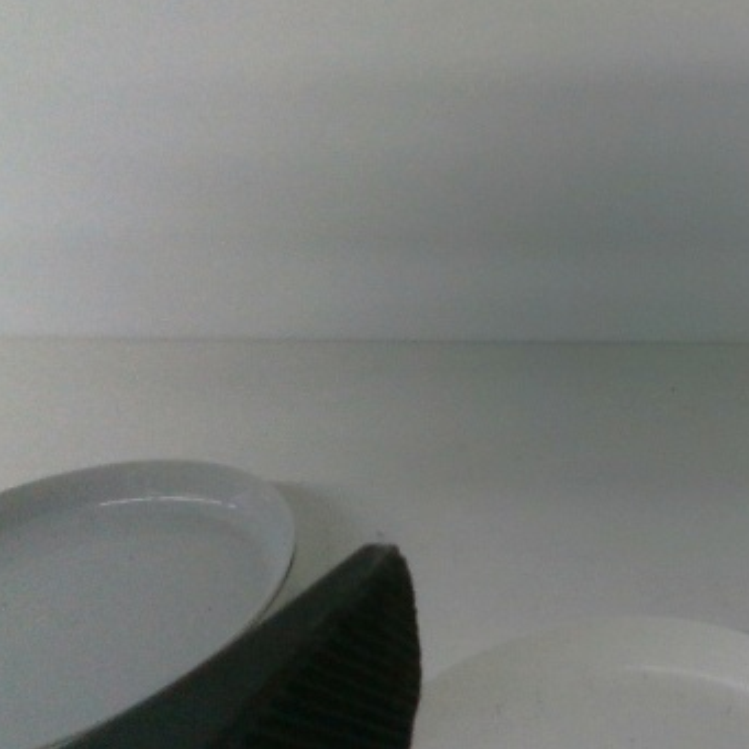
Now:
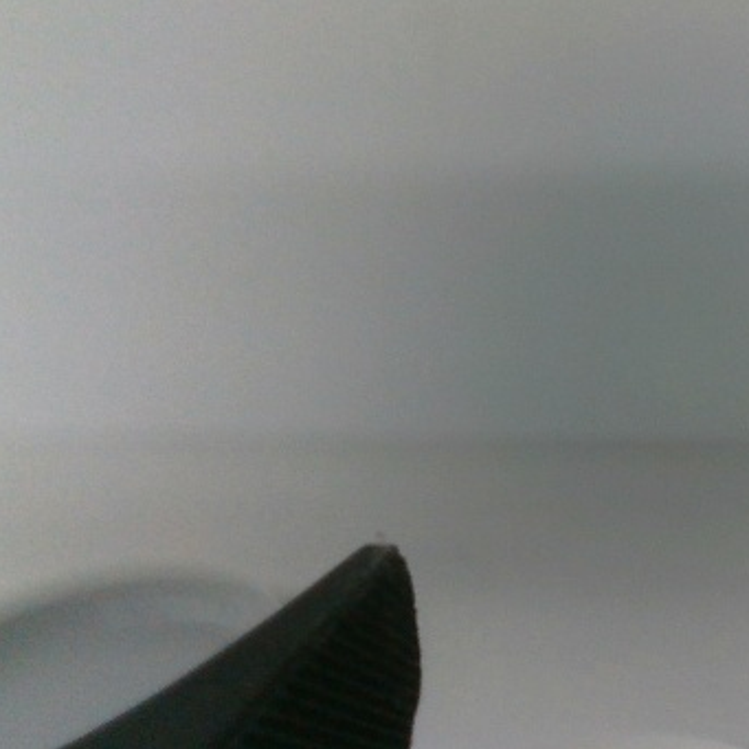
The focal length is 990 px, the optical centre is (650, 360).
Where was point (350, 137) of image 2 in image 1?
[344, 30]
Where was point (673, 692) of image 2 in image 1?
[680, 580]
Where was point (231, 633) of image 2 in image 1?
[241, 527]
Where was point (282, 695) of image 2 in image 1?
on the gripper
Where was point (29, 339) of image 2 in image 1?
[28, 244]
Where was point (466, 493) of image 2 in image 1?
[472, 393]
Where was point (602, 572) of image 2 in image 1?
[609, 468]
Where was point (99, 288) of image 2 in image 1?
[96, 192]
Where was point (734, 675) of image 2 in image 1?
[741, 563]
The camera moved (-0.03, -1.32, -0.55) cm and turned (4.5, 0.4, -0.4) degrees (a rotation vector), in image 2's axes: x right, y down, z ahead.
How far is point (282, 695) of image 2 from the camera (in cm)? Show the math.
In image 1: it moves with the camera, so can't triangulate
Estimated depth ≈ 8.3 cm
